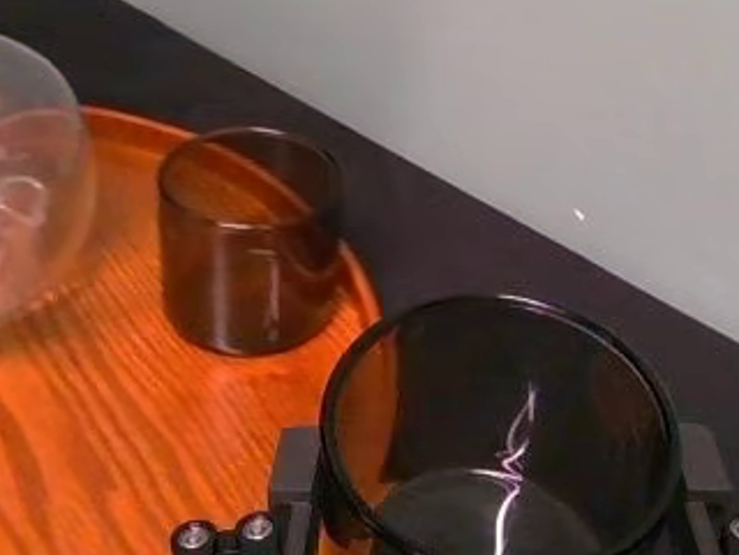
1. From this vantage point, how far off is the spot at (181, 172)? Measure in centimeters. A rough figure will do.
The spot at (181, 172) sits about 34 cm away.
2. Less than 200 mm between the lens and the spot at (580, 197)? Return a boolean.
False
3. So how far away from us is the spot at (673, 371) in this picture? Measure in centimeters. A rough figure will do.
36 cm or so.
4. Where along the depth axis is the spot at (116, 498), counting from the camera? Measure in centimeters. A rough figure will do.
Its depth is about 29 cm.
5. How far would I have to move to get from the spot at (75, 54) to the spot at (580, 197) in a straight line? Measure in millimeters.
They're about 313 mm apart.
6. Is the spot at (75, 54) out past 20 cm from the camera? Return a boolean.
True
